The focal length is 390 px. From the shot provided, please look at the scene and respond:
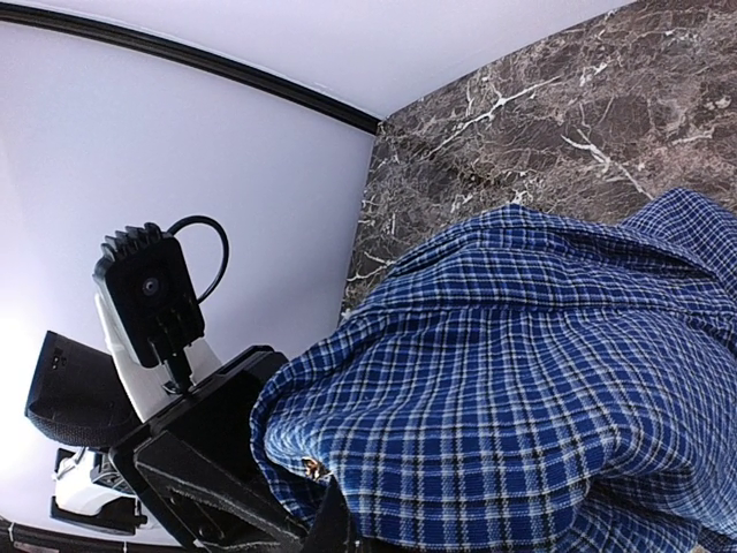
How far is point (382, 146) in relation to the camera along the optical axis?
30.11 inches

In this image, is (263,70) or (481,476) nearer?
(481,476)

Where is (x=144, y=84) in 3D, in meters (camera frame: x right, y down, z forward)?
(-0.403, -0.363, 0.608)

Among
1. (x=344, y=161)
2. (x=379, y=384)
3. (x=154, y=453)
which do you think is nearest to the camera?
(x=379, y=384)

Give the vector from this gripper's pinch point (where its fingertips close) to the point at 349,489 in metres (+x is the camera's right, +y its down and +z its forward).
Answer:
(-0.002, -0.009, -0.021)

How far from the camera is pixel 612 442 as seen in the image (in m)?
0.069

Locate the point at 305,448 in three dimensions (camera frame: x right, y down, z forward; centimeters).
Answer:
(-1.3, 4.2, 8.9)

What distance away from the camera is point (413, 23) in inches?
19.37

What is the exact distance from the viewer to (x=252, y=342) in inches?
28.31

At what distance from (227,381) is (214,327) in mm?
561

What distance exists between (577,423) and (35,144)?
81.7 cm

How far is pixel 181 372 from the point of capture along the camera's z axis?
0.163 m

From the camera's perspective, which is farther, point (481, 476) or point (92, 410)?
point (92, 410)

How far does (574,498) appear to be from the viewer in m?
0.064

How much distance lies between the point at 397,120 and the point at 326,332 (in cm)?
44.5

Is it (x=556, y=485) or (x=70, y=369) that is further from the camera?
(x=70, y=369)

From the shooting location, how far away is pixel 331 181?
0.792 meters

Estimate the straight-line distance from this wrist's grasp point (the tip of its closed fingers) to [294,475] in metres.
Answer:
0.021

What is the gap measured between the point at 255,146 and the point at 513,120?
1.567ft

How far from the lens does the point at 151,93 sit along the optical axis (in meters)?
0.617

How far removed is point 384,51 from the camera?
0.579 m

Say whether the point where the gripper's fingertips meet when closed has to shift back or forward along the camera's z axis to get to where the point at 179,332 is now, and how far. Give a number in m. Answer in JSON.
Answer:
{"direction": "forward", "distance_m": 0.056}

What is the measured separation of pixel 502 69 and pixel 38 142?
790 mm

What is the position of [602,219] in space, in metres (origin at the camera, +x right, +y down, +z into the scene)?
(0.241, -0.057, 0.335)

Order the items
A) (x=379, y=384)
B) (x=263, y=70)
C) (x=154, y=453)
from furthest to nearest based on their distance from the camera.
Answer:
(x=263, y=70) → (x=154, y=453) → (x=379, y=384)

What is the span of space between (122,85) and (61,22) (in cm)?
20.5

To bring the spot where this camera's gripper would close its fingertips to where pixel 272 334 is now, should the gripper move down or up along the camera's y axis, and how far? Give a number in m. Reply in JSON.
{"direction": "down", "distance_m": 0.058}
